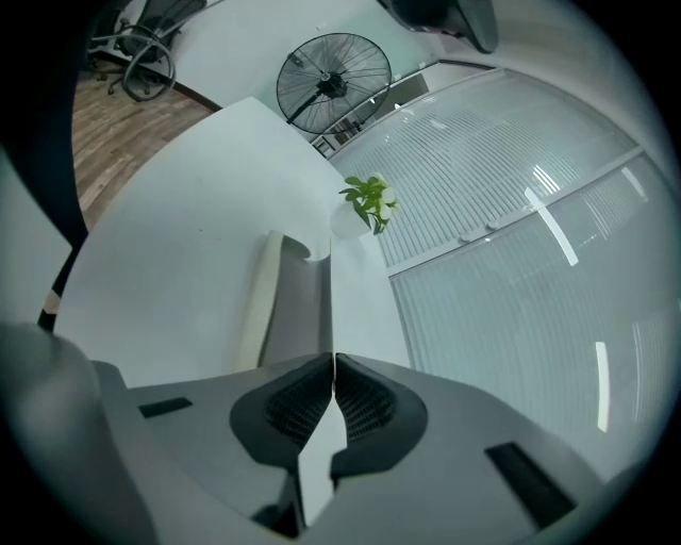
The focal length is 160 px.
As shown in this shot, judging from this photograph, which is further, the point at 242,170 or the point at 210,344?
the point at 242,170

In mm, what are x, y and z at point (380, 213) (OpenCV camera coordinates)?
(71, -105, 273)

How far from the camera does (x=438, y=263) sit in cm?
46.1

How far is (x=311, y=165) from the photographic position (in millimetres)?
420

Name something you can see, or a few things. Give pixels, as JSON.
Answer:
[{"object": "case", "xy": [280, 310]}]

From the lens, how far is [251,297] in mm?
162

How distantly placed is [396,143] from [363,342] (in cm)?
101.8

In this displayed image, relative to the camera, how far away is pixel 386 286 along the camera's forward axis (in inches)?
19.26

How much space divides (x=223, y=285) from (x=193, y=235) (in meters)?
0.065

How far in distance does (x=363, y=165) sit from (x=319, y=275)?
2.897 feet

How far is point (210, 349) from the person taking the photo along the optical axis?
0.372ft

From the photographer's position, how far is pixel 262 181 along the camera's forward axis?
242 mm

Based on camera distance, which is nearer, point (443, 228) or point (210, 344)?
point (210, 344)

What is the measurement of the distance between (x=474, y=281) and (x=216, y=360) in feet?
1.867

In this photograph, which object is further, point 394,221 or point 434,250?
point 394,221

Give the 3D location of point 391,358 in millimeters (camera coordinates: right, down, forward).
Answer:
(117, 200, 339)

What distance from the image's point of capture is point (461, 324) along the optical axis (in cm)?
37.7

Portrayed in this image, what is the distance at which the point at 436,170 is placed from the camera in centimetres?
55.3
